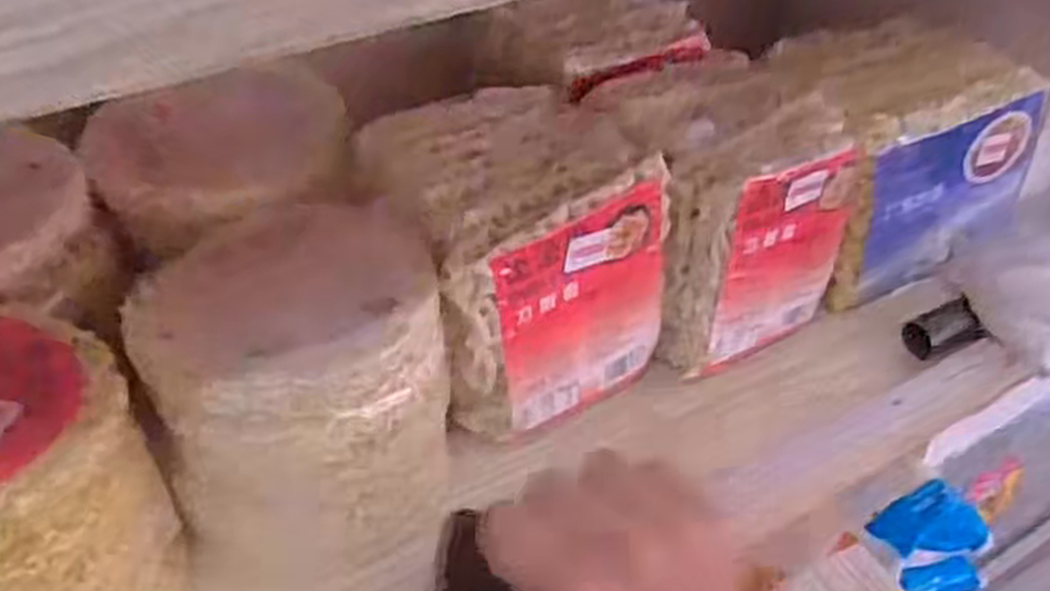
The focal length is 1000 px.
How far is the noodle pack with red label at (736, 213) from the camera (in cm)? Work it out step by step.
Endpoints: (687, 62), (770, 344)
True span ~ 15.2 cm
Apparent span = sqrt((770 - 687)**2 + (344 - 62)**2) = 294 px
Distance from the camera = focal length * true span / apparent span = 1000 * 15.2 / 294 = 51.7 cm
